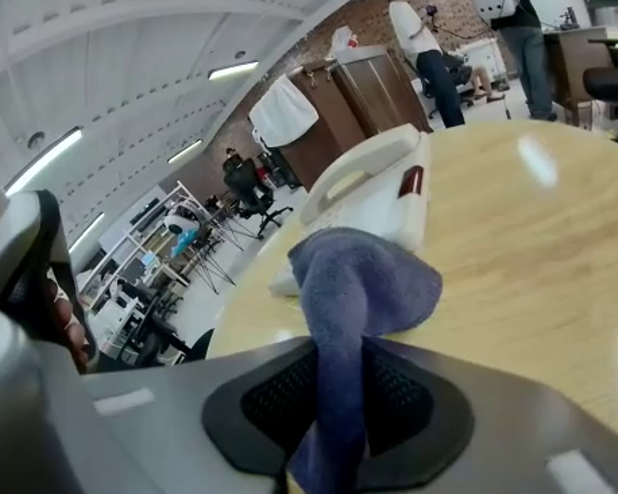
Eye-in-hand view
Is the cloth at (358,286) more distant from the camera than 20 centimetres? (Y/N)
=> N
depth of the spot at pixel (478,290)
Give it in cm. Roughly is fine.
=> Around 10 centimetres
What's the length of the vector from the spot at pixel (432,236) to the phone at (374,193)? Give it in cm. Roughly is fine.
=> Around 7 centimetres
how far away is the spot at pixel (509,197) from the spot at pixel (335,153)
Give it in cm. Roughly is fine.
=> Around 78 centimetres
